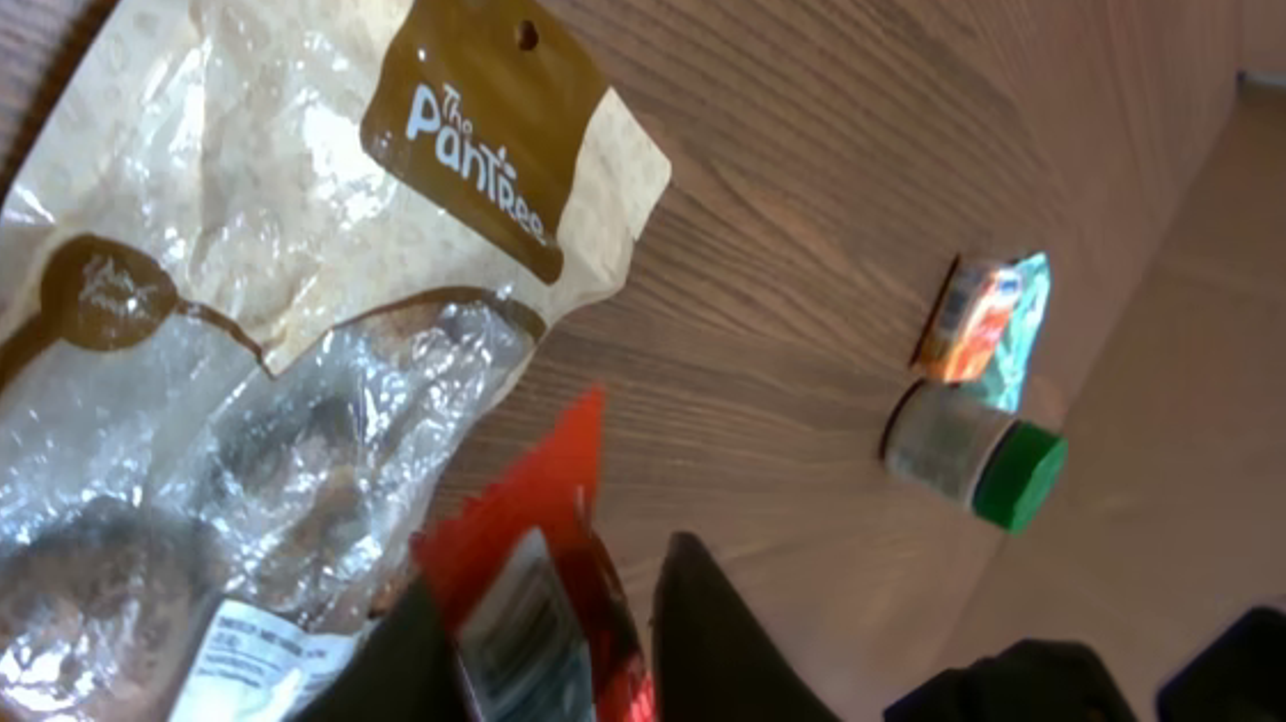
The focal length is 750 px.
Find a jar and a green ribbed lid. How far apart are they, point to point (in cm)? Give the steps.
Jar: pixel (963, 448), depth ~ 44.3 cm
Green ribbed lid: pixel (1021, 473), depth ~ 42.0 cm
Difference across the image ~ 2.3 cm
Depth difference = 44.3 - 42.0 = 2.3 cm
Straight-line distance = sqrt(difference across the image**2 + depth difference**2) = sqrt(2.3**2 + 2.3**2) = 3.3 cm
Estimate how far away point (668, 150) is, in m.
0.244
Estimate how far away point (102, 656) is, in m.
0.149
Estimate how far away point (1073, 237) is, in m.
0.599
